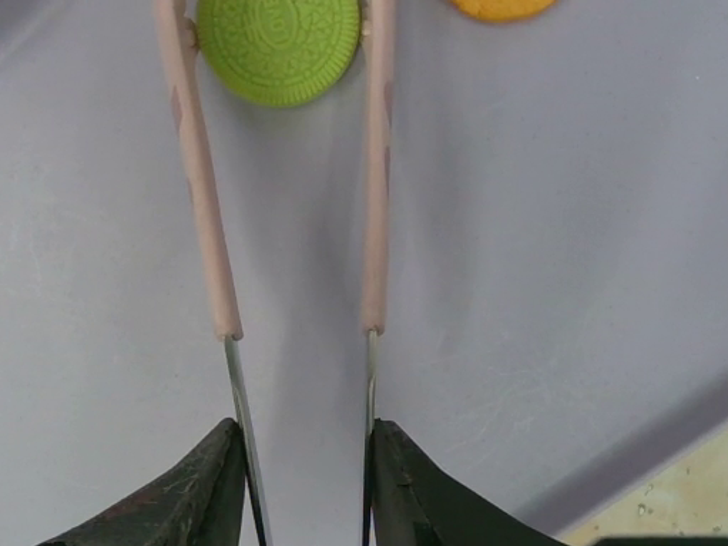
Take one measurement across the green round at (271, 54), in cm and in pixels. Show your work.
Real size ≈ 4.0 cm
Endpoints: (204, 54), (354, 54)
Size in the image = 354 − 204 = 150 px
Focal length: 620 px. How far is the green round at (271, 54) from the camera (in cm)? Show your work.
Distance from the camera = focal length × real size ÷ size in the image = 620 × 4.0 ÷ 150 = 16.5 cm
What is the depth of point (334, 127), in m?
0.177
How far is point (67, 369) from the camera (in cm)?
19.4
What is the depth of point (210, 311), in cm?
18.8
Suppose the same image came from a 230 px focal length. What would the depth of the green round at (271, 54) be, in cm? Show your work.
Distance from the camera = focal length × real size ÷ size in the image = 230 × 4.0 ÷ 150 = 6.1 cm
